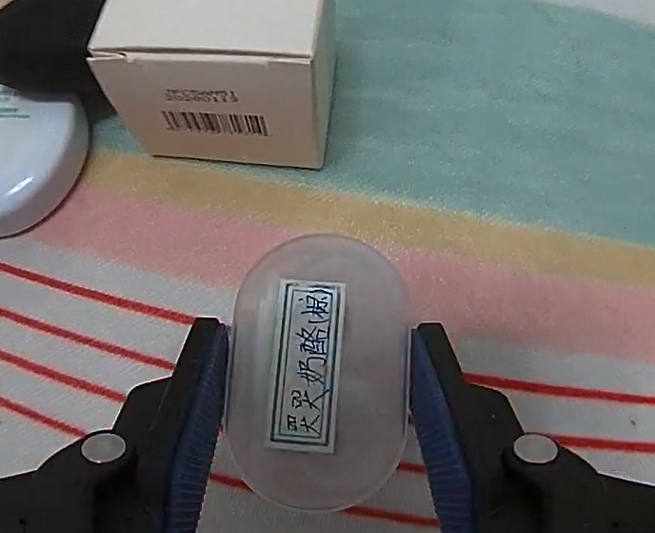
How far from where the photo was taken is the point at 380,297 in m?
0.12

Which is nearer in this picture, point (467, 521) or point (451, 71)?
point (467, 521)

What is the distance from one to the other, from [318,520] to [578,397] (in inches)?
2.80

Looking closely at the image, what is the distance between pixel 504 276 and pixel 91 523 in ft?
0.39

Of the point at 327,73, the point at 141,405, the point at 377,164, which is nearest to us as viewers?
the point at 141,405

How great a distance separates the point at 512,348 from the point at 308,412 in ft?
0.20

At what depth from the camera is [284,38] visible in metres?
0.11

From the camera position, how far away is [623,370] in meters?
0.14

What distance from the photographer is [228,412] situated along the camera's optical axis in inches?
4.51

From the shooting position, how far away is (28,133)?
0.15 m

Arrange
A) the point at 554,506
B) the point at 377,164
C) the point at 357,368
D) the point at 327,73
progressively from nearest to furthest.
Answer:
the point at 554,506 < the point at 357,368 < the point at 327,73 < the point at 377,164

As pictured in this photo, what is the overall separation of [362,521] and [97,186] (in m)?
0.12

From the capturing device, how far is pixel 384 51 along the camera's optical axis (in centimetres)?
17.3

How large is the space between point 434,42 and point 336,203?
0.209 feet

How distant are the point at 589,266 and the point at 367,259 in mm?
67

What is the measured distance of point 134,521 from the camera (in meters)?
0.07

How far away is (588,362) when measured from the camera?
14.2 centimetres

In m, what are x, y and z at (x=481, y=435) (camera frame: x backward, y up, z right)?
(-0.084, -0.026, 0.023)

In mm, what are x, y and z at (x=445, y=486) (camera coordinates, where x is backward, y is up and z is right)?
(-86, -35, 18)

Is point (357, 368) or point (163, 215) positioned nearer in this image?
point (357, 368)

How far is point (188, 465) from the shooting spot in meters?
0.08

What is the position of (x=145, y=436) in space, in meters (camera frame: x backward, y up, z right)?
(-0.083, -0.026, -0.027)
